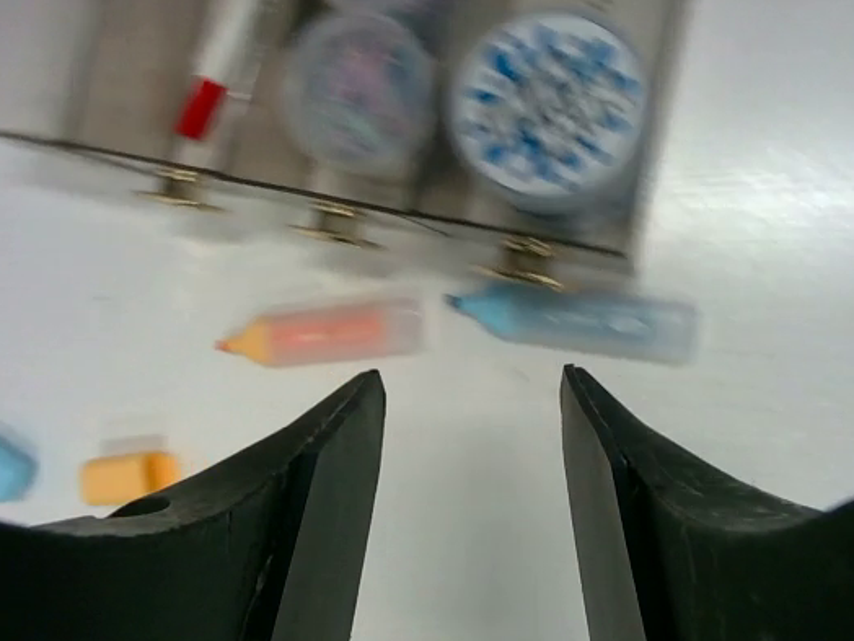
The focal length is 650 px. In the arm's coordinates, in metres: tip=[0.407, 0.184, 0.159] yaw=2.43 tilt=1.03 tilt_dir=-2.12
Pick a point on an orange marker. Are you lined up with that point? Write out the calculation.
Orange marker: pixel (383, 328)
Going straight down, the gripper lands at: (561, 386)
Gap right in the image: about -0.075 m
Gap up in the image: about 0.025 m
Image right, in the arm's axes = (cos(yaw), sin(yaw)) = (cos(2.43), sin(2.43)) = (-0.757, 0.653)
Image up, in the arm's axes = (-sin(yaw), cos(yaw)) = (-0.653, -0.757)
Move = gap right * image right + gap up * image up = -0.075 * (-0.757, 0.653) + 0.025 * (-0.653, -0.757) = (0.040, -0.068) m
Target = tip + move = (0.407, 0.184) + (0.040, -0.068) = (0.447, 0.116) m
Distance to move = sqrt(0.040^2 + (-0.068)^2) = 0.079 m
Lined up (within 0.02 m)? 0.079 >= 0.02, so no
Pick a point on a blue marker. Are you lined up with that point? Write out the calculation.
Blue marker: pixel (597, 322)
Going straight down, the gripper lands at: (561, 386)
Gap right in the image: about 0.017 m
Gap up in the image: about 0.024 m
Image right, in the arm's axes = (cos(yaw), sin(yaw)) = (cos(2.43), sin(2.43)) = (-0.757, 0.653)
Image up, in the arm's axes = (-sin(yaw), cos(yaw)) = (-0.653, -0.757)
Move = gap right * image right + gap up * image up = 0.017 * (-0.757, 0.653) + 0.024 * (-0.653, -0.757) = (-0.029, -0.007) m
Target = tip + move = (0.407, 0.184) + (-0.029, -0.007) = (0.378, 0.177) m
Distance to move = sqrt((-0.029)^2 + (-0.007)^2) = 0.030 m
Lined up (within 0.02 m)? 0.030 >= 0.02, so no
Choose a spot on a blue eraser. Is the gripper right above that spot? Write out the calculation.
Blue eraser: pixel (4, 468)
Going straight down, the gripper lands at: (561, 386)
Gap right in the image: about -0.283 m
Gap up in the image: about -0.038 m
Image right, in the arm's axes = (cos(yaw), sin(yaw)) = (cos(2.43), sin(2.43)) = (-0.757, 0.653)
Image up, in the arm's axes = (-sin(yaw), cos(yaw)) = (-0.653, -0.757)
Move = gap right * image right + gap up * image up = -0.283 * (-0.757, 0.653) + (-0.038) * (-0.653, -0.757) = (0.239, -0.156) m
Target = tip + move = (0.407, 0.184) + (0.239, -0.156) = (0.646, 0.028) m
Distance to move = sqrt(0.239^2 + (-0.156)^2) = 0.285 m
Lined up (within 0.02 m)? 0.285 >= 0.02, so no
